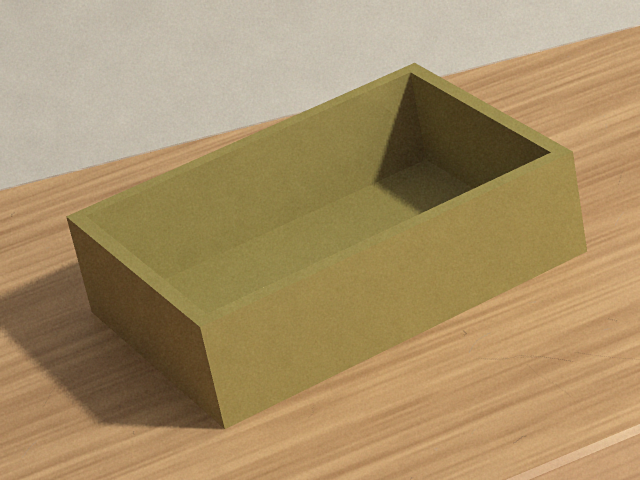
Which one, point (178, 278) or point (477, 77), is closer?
point (178, 278)

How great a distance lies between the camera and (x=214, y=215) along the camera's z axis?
3.010 ft

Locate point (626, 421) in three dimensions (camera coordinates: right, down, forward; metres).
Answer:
(0.099, 0.059, 0.793)

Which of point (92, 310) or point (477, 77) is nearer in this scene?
point (92, 310)

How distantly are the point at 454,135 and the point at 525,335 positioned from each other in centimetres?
11.2

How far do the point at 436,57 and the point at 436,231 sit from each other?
20.7 centimetres

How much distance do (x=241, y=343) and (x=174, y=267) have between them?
4.07 inches

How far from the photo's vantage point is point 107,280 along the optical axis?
0.878 metres

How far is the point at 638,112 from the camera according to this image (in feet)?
3.176

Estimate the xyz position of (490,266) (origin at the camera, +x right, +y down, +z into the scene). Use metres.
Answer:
(0.060, 0.009, 0.865)

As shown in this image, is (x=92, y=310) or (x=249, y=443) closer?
(x=249, y=443)

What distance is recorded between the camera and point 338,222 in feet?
3.050

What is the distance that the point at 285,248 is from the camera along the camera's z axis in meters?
0.920

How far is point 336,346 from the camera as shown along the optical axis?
33.14 inches

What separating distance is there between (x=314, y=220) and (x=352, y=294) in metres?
0.101

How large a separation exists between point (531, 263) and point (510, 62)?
0.171 metres

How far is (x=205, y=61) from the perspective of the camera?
3.528 ft

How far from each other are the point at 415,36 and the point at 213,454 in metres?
0.299

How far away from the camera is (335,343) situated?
0.841m

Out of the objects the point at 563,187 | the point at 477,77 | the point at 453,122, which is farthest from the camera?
the point at 477,77

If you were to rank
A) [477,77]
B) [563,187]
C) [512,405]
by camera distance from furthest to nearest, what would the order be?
[477,77], [563,187], [512,405]

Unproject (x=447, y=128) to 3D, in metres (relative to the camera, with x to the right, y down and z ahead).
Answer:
(0.049, -0.042, 0.932)

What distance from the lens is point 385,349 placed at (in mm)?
854
